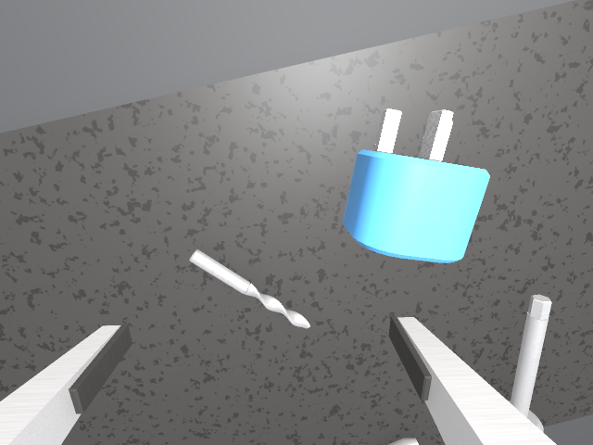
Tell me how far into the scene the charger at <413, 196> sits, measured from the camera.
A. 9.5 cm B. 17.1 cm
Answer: A
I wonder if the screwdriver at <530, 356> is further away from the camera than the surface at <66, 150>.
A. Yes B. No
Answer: A
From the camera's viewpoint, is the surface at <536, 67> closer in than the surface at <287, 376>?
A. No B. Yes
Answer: B
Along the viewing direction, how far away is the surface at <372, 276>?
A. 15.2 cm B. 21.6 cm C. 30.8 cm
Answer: A
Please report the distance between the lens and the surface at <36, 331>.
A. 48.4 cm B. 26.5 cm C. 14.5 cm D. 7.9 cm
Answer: C
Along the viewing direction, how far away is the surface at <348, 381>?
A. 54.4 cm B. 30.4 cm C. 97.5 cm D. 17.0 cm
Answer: D
